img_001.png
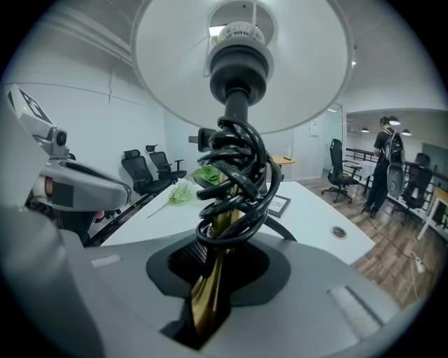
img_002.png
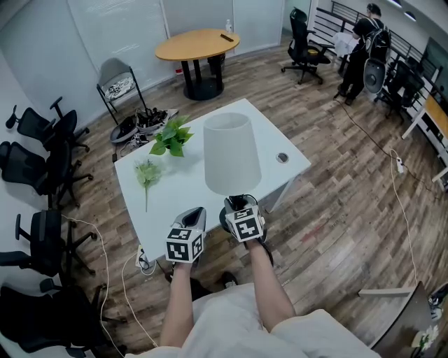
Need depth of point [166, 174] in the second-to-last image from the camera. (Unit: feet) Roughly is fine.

7 feet

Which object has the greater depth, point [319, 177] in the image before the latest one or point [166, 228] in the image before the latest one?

point [319, 177] in the image before the latest one

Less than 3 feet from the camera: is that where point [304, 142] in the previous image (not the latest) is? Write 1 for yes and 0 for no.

0

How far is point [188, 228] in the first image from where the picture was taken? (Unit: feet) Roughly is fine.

1 foot

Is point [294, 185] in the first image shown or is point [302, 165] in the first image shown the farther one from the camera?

point [302, 165] in the first image shown

